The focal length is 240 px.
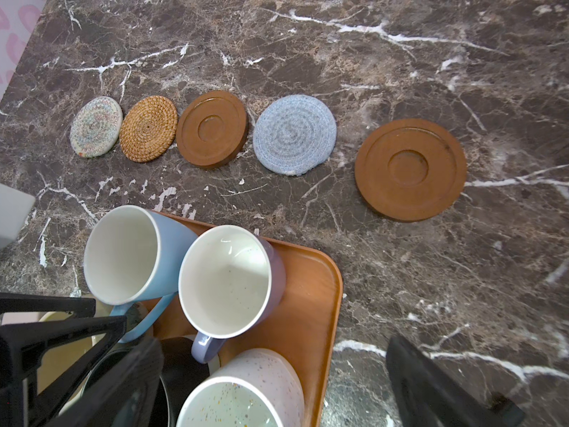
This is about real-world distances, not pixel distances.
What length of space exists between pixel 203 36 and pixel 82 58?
267mm

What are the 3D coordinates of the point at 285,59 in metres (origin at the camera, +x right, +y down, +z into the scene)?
(0.001, -0.205, 0.343)

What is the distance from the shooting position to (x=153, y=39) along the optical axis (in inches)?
16.24

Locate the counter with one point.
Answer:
(451, 277)

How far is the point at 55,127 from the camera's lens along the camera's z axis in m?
0.420

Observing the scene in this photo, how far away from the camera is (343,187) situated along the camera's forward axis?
288mm

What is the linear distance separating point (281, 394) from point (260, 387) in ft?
0.074

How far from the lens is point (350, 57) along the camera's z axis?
12.68 inches

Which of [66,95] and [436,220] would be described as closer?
[436,220]

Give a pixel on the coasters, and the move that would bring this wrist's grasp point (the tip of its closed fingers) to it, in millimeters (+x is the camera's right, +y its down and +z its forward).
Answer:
[211, 129], offset (-98, -163, 243)

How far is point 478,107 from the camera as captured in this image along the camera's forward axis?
0.905 ft

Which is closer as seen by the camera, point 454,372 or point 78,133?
point 454,372

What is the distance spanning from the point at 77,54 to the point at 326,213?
568 mm

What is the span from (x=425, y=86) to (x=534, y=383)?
29.3 centimetres

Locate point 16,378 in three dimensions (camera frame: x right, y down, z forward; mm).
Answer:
(-137, 79, 115)

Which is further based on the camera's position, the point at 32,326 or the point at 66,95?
the point at 66,95

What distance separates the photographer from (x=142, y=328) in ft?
0.746

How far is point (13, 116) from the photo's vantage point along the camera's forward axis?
0.455m

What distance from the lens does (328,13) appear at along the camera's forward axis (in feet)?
1.131
